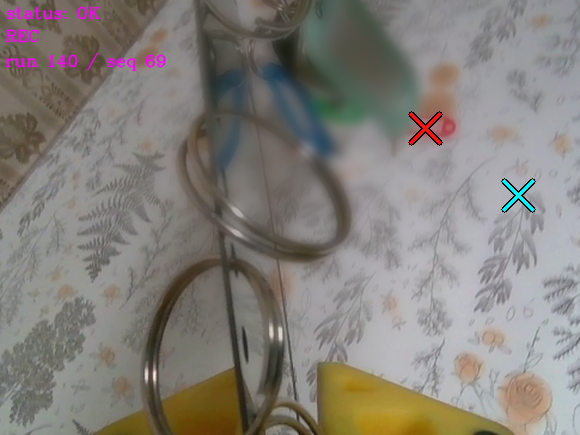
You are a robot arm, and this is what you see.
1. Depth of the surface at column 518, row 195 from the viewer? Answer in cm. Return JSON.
{"value_cm": 36.5}
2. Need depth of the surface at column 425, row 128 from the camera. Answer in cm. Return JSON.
{"value_cm": 42.2}
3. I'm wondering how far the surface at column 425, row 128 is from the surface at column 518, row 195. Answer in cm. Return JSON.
{"value_cm": 10.3}
